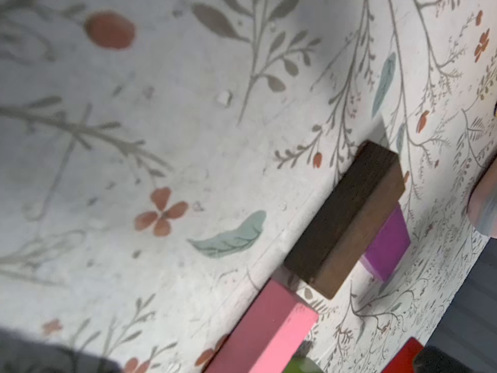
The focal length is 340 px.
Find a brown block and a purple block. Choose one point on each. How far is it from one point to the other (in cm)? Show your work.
Brown block: pixel (340, 233), depth ~ 13.1 cm
Purple block: pixel (387, 249), depth ~ 18.0 cm
Difference across the image ~ 3.3 cm
Depth difference = 18.0 - 13.1 = 4.9 cm
Total distance = sqrt(difference across the image**2 + depth difference**2) = sqrt(3.3**2 + 4.9**2) = 5.9 cm
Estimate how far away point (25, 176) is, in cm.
5.9
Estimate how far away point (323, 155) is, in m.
0.124
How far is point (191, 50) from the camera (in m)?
0.071
